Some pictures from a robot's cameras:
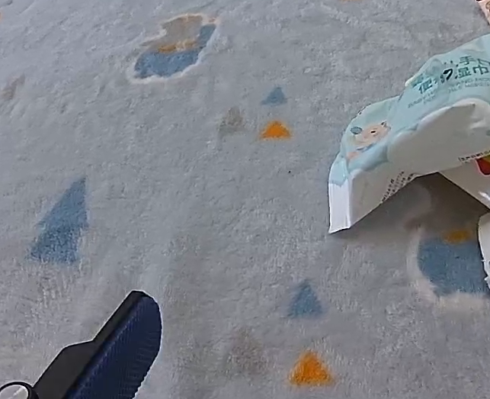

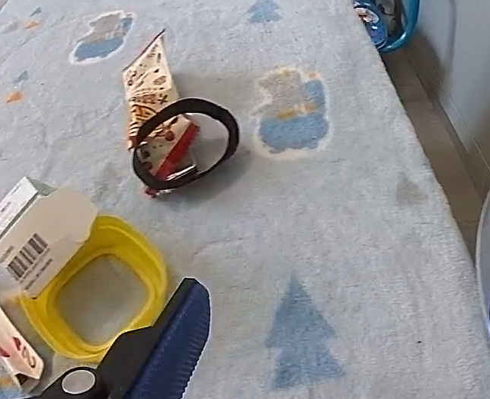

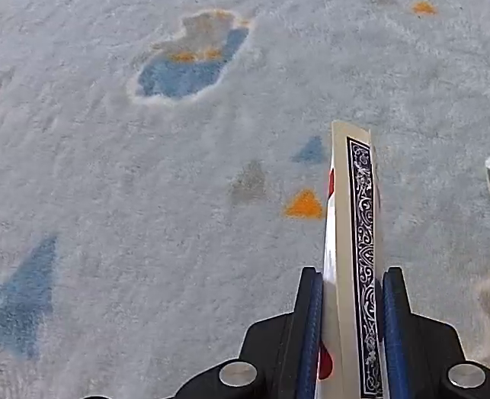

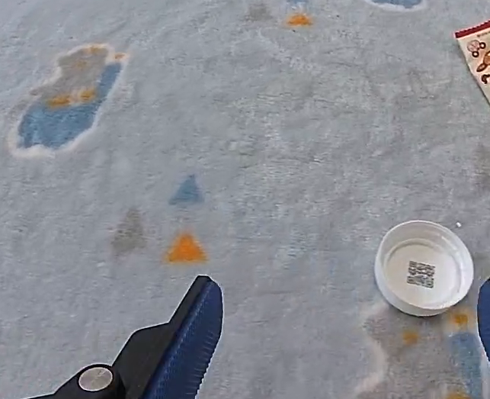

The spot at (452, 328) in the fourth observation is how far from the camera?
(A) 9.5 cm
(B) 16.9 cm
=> B
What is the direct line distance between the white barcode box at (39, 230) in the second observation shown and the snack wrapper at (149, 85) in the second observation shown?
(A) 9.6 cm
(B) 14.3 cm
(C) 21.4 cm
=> B
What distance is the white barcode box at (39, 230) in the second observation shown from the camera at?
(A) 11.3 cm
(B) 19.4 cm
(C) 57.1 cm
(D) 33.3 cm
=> B
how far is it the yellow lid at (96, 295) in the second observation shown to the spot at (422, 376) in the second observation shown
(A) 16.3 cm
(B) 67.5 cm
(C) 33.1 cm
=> A
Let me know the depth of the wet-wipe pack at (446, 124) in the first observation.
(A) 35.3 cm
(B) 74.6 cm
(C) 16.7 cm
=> C
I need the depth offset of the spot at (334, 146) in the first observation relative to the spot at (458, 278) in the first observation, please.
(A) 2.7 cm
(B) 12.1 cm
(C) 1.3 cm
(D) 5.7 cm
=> D
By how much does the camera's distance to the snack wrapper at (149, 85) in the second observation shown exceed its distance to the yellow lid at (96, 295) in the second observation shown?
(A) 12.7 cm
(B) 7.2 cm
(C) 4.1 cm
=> B
